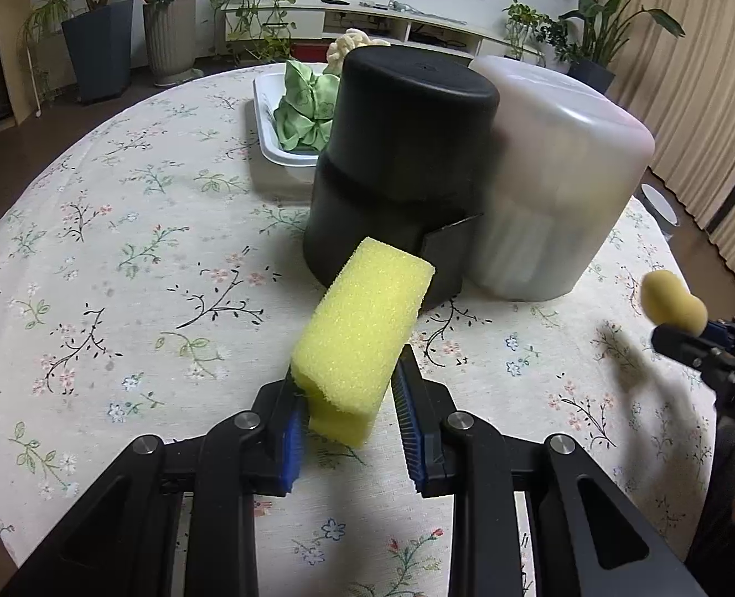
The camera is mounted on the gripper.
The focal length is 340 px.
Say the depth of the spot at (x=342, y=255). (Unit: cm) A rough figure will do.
16 centimetres
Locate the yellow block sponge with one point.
(x=363, y=325)
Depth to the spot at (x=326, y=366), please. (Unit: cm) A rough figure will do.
8 centimetres
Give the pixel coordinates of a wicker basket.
I don't see a wicker basket.
